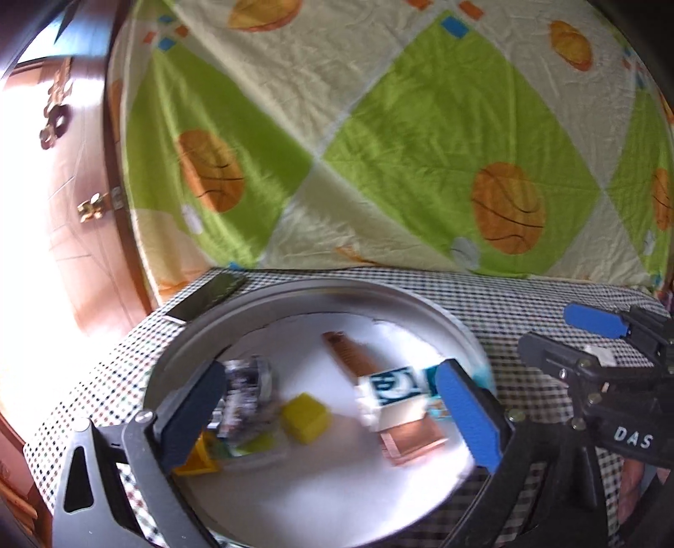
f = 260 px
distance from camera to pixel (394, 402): 15 cm
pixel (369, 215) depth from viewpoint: 40 cm
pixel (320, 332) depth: 29 cm
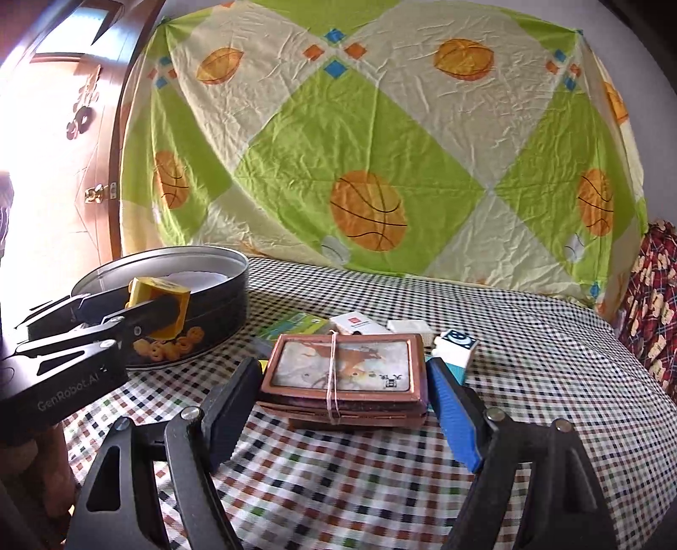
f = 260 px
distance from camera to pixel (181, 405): 17 cm
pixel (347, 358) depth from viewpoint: 11 cm
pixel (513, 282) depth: 47 cm
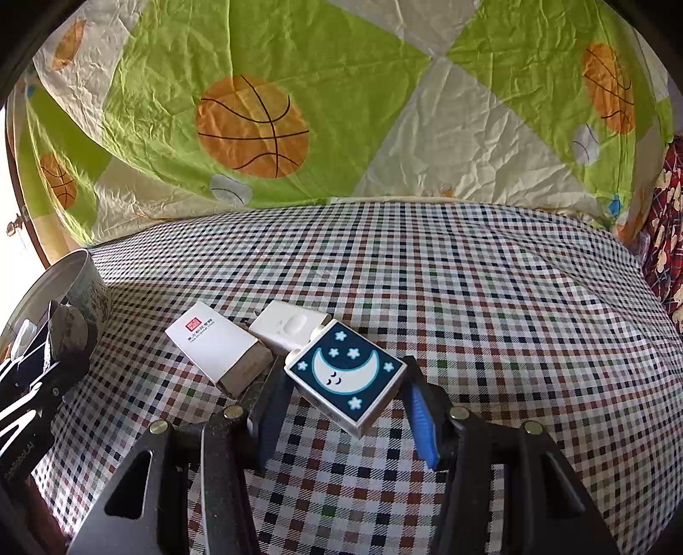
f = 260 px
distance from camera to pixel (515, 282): 21 cm
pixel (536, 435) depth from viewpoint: 6 cm
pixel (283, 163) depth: 31 cm
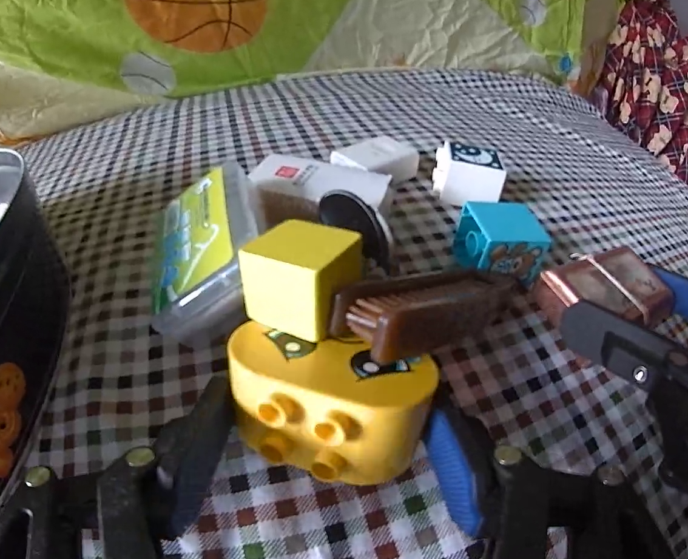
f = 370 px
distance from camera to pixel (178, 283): 13 cm
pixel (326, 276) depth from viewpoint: 10 cm
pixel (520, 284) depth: 18 cm
